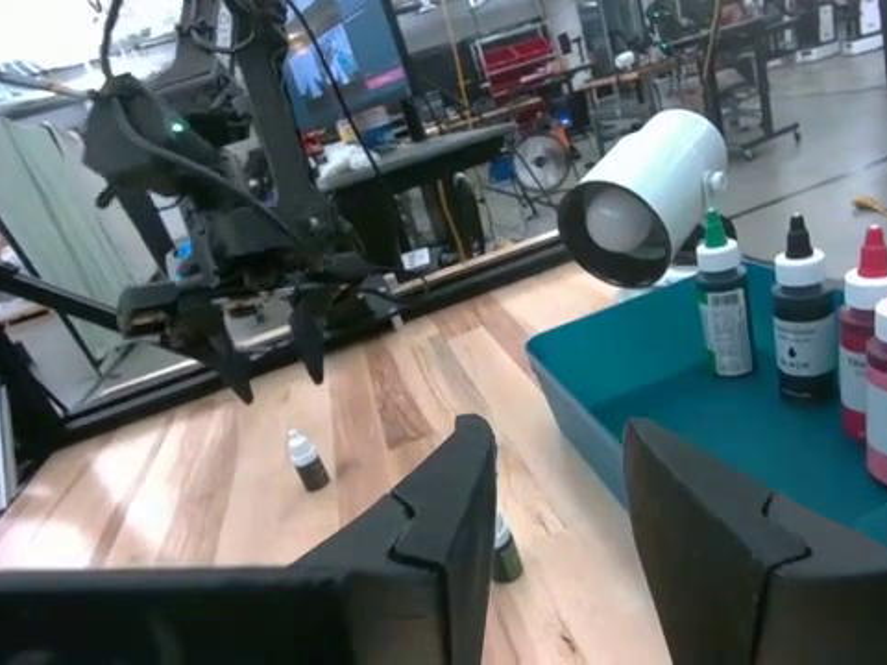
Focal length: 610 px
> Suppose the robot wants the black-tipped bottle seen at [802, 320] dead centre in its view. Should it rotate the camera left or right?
Right
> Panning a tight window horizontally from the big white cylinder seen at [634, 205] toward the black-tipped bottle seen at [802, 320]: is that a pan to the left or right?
Right
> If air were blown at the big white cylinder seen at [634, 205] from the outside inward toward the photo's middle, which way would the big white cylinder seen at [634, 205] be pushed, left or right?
Left
